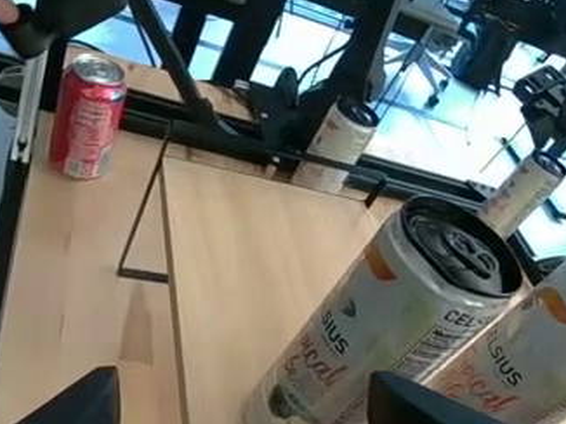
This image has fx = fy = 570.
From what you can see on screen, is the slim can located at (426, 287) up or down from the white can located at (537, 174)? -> down
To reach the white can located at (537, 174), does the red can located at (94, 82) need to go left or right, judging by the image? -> right
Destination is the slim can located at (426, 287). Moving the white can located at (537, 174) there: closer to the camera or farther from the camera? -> closer
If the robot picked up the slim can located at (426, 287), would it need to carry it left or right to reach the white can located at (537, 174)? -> right
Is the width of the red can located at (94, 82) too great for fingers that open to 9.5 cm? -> no
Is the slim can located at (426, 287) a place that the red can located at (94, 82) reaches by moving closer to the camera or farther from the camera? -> closer
